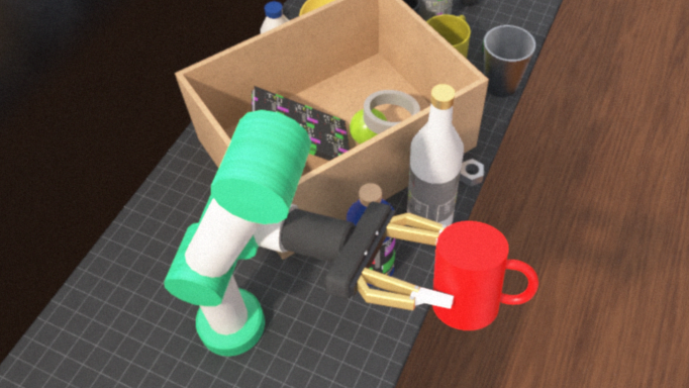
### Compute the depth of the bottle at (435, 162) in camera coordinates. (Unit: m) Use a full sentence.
The bottle at (435, 162) appears at a camera distance of 0.923 m.

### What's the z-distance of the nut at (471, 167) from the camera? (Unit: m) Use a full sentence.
The camera sees the nut at (471, 167) at a depth of 1.144 m.

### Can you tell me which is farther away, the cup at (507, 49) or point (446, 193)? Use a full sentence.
From the camera's viewpoint, the farther of the cup at (507, 49) and point (446, 193) is the cup at (507, 49).

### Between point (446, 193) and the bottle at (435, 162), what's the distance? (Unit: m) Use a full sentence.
The actual distance between point (446, 193) and the bottle at (435, 162) is close to 0.079 m.

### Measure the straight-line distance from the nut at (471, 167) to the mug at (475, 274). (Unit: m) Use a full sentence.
Between the nut at (471, 167) and the mug at (475, 274), the distance is 0.513 m.

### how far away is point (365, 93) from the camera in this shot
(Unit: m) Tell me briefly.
The range from the camera to point (365, 93) is 1.260 m.

